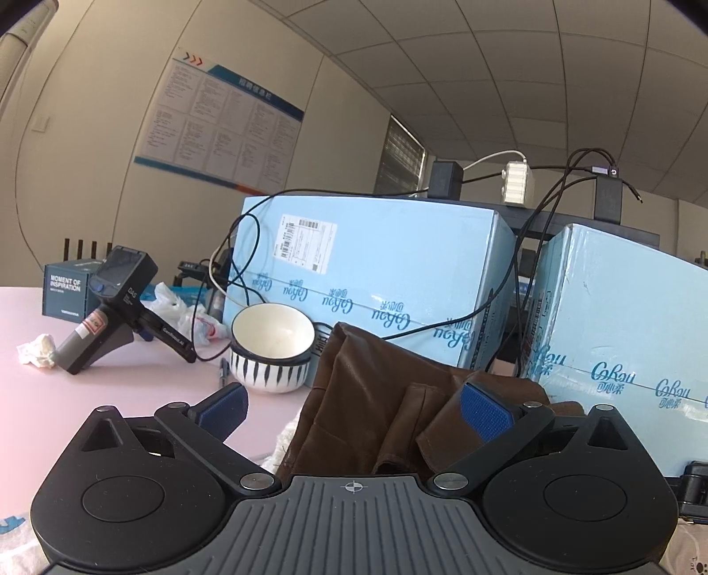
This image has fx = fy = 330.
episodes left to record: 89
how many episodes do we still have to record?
There are 89 episodes left to record.
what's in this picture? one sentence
A wrist-camera view of a pink tabletop with a brown leather-like item, a white bowl with dark stripes, a black handheld device, cables and big boxes, with a notice board on the wall behind.
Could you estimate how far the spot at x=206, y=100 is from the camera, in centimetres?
159 cm
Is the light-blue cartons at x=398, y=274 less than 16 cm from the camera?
no
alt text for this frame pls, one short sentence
A black gripper faces a brown bundle and large boxes on a cluttered pink table.
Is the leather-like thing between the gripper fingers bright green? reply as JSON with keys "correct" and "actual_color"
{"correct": false, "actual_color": "brown"}
